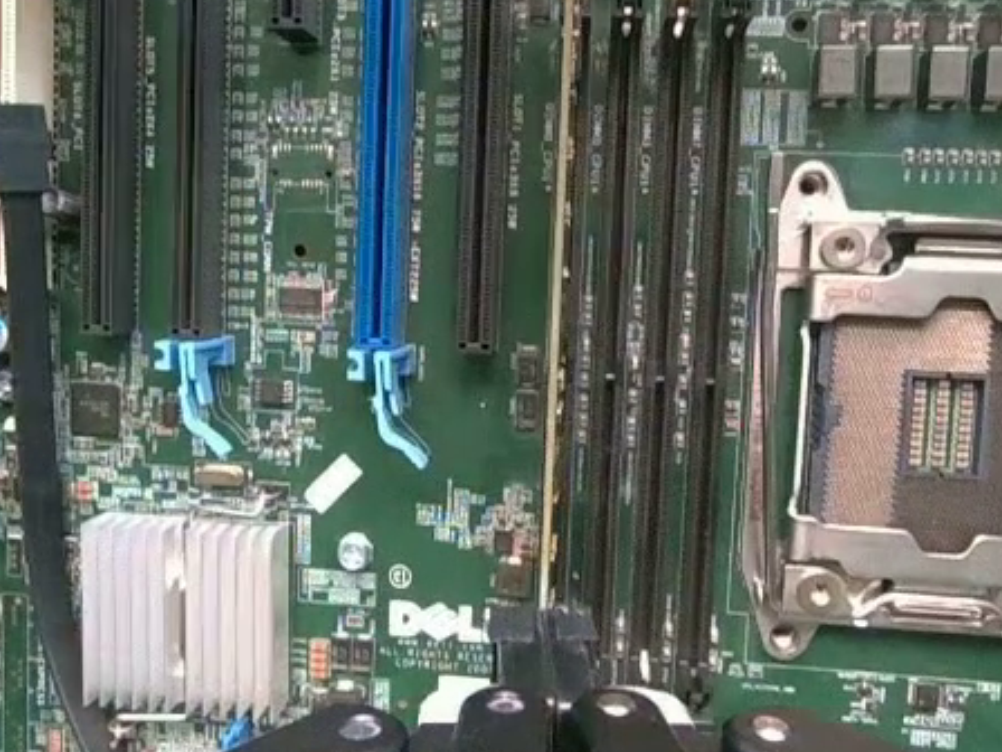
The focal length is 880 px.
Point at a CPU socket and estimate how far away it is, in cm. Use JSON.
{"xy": [949, 363], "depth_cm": 17.6}
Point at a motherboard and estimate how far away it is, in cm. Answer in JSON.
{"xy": [616, 202], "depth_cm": 18.1}
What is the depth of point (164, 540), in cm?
18.9
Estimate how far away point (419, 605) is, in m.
0.194
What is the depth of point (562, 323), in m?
0.184
